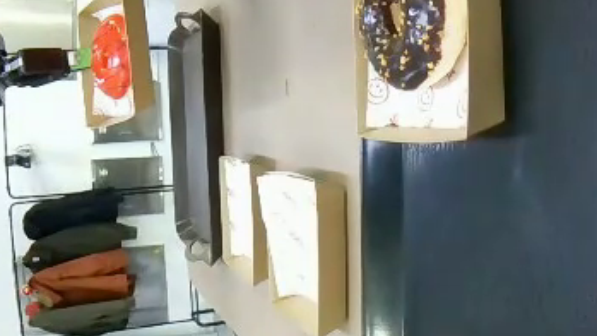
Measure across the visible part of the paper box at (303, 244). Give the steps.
True size ≈ 15.1 cm
Opposite edges: (300, 176), (307, 333)
Size in pixels = √((307 − 300)² + (333 − 176)²) = 157 px
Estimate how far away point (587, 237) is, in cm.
27.8
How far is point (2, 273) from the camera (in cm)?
424.1
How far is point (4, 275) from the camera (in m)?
4.241
